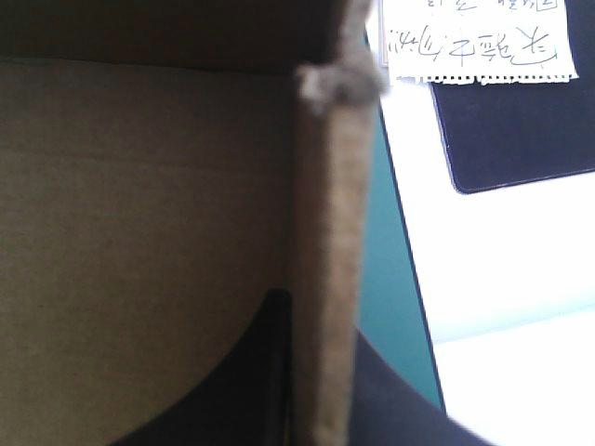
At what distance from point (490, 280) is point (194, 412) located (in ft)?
0.813

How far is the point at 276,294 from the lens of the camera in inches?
4.50

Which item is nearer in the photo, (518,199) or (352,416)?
(352,416)

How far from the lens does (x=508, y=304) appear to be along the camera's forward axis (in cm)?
27.7

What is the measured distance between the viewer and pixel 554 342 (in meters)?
0.277

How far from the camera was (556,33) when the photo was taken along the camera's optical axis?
295mm

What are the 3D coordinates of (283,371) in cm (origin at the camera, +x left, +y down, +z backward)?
(0.2, 3.1, -8.4)

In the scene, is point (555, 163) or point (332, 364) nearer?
point (332, 364)

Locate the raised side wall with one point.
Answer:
[335, 233]

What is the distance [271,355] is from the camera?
8.6cm

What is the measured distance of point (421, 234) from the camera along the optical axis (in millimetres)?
275

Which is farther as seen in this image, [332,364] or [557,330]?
[557,330]

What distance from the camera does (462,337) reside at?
27.1cm

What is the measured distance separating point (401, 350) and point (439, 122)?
138mm

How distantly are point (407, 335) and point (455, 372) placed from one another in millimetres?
59

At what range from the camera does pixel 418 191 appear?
10.91 inches

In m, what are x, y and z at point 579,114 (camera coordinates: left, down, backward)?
(-0.178, -0.055, -0.292)

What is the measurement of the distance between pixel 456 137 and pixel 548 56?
0.266 feet
